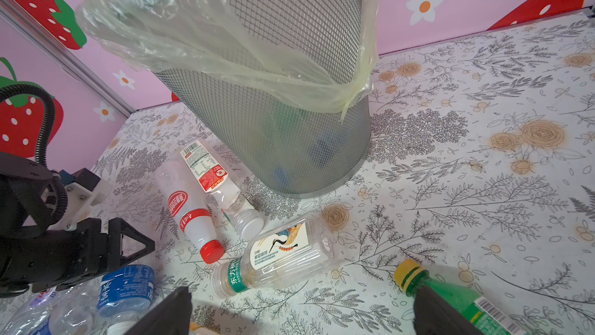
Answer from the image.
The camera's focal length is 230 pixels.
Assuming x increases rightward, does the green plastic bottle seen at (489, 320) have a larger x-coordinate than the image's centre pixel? yes
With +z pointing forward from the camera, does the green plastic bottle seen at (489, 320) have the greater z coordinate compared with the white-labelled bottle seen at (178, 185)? no
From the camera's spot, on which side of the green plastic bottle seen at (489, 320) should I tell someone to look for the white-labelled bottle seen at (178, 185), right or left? left
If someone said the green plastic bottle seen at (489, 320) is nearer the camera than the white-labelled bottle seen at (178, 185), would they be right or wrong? right
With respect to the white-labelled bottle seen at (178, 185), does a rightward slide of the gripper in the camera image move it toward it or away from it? away from it
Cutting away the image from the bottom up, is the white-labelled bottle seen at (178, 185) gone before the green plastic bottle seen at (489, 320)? no
